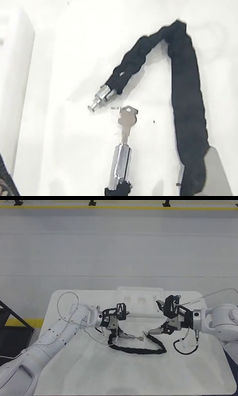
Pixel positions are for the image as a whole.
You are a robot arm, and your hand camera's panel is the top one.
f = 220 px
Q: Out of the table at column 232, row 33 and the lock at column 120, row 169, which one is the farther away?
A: My answer is the table.
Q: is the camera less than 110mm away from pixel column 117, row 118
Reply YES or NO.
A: NO
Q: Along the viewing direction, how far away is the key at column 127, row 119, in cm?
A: 25.8cm, roughly.
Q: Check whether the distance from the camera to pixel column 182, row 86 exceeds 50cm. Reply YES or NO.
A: NO
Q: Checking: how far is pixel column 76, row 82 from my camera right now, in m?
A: The camera is 0.292m from pixel column 76, row 82.
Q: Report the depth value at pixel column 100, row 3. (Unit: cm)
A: Close to 36.2cm.
